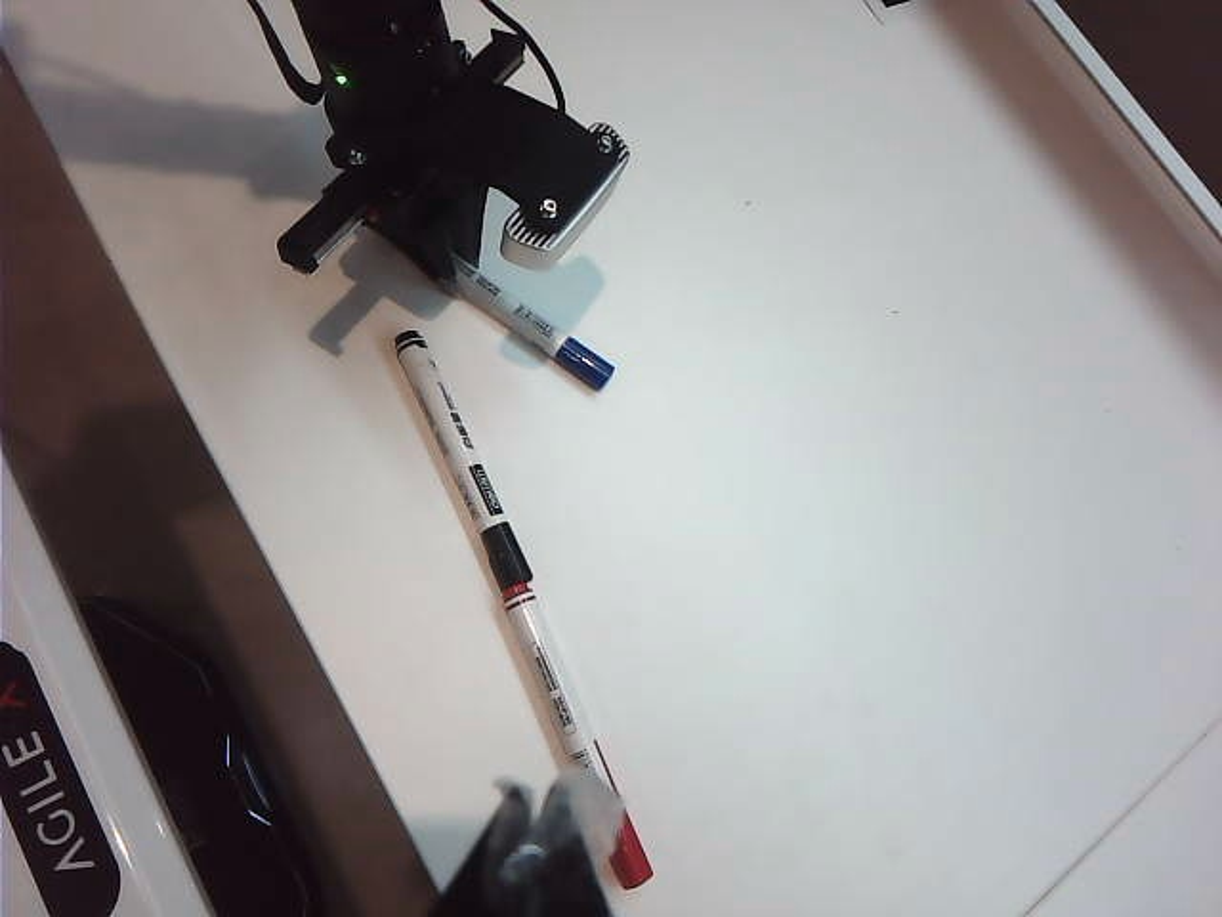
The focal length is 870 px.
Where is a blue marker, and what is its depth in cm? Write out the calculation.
Pixel: (478, 287)
Edge pixels: (454, 271), (605, 379)
Size in the image = sqrt((605 - 454)**2 + (379 - 271)**2) = 186 px
Physical size ~ 10.0 cm
Depth = focal length * physical size / size in the image = 870 * 10.0 / 186 = 46.8 cm
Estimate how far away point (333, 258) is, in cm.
46.7
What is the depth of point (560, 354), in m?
0.474
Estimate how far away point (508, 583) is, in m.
0.419
